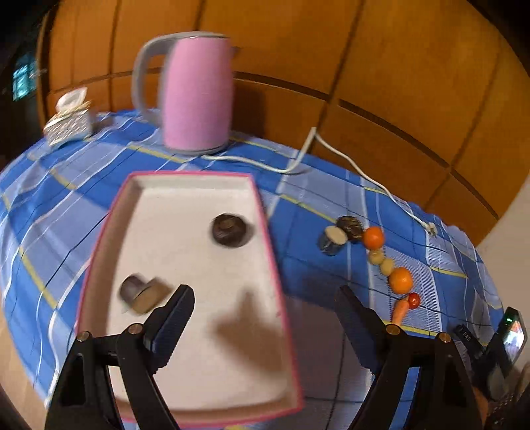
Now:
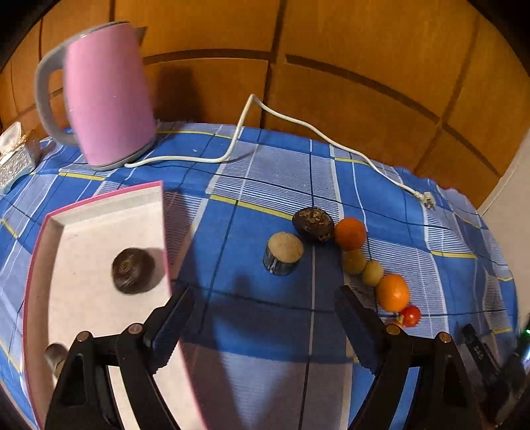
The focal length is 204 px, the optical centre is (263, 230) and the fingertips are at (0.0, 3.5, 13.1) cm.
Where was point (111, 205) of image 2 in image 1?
[201, 182]
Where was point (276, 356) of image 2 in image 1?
[325, 305]
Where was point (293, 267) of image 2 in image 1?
[338, 250]
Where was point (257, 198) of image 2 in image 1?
[311, 203]
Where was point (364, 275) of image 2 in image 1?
[382, 266]
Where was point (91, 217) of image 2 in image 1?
[178, 187]
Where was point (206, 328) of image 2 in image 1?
[282, 278]
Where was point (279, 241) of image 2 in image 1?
[332, 230]
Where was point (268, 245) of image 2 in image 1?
[325, 231]
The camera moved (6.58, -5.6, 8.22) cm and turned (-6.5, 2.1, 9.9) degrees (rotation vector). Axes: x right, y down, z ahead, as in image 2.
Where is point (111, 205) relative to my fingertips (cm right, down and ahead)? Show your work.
Match in image 1: (201, 182)
Lens distortion: too large to triangulate
Depth ≈ 19.3 cm
Right of the camera ≈ -18.2 cm
Down from the camera ≈ -3.0 cm
Offset = (right, down, depth) − fingertips = (-18.2, -3.0, 19.3) − (0.0, 3.5, 13.1) = (-18.2, -6.5, 6.2) cm
Between the fingers? no
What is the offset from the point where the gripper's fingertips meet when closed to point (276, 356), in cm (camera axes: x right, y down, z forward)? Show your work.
Match in image 1: (325, 305)
Lens distortion: too large to triangulate
Depth ≈ 14.7 cm
Right of the camera ≈ 1.1 cm
Down from the camera ≈ 10.5 cm
Offset = (right, down, depth) − fingertips = (1.1, 10.5, 14.7) − (0.0, 3.5, 13.1) = (1.1, 7.0, 1.6) cm
Between the fingers? no
